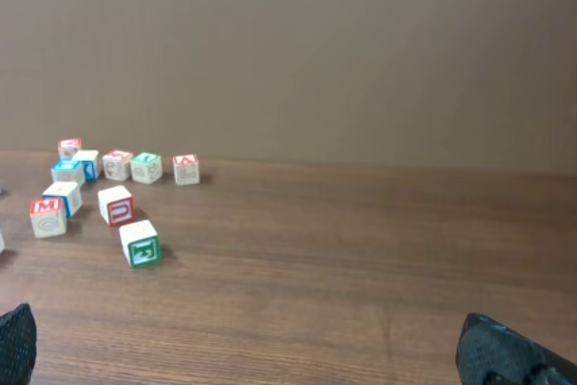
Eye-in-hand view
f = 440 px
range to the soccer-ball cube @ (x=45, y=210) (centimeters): 45.6
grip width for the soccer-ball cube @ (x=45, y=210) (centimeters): 3.4
